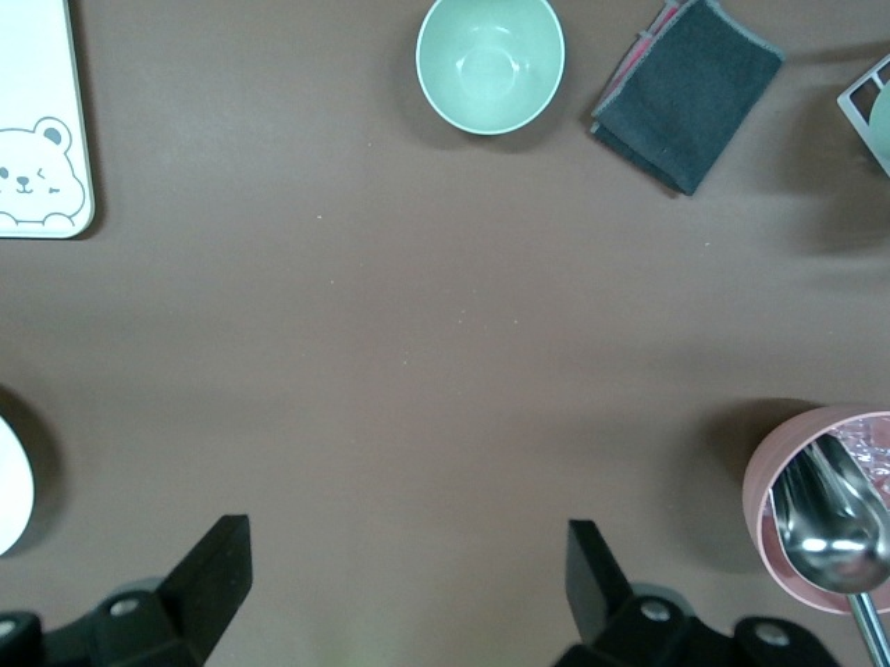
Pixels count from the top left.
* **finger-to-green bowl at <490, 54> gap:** 44.1 cm.
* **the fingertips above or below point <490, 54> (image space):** Below.
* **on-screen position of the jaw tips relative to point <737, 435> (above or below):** Below.
